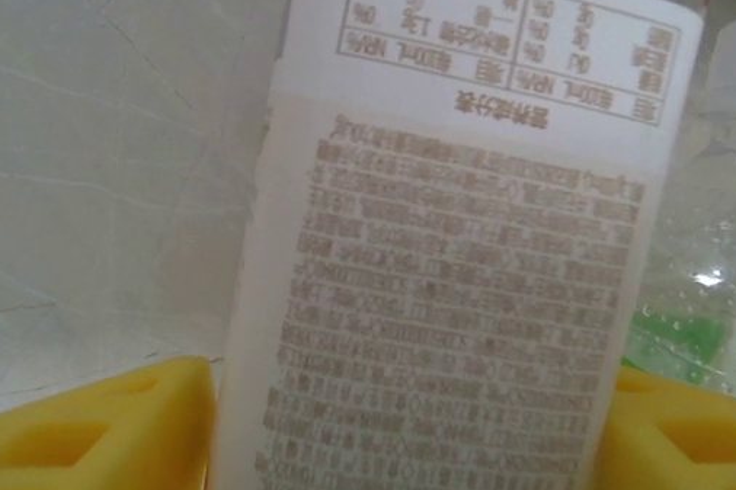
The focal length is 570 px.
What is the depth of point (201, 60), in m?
0.119
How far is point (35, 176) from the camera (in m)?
0.117
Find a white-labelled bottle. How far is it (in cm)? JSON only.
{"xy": [457, 300], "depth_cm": 6.0}
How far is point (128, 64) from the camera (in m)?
0.117
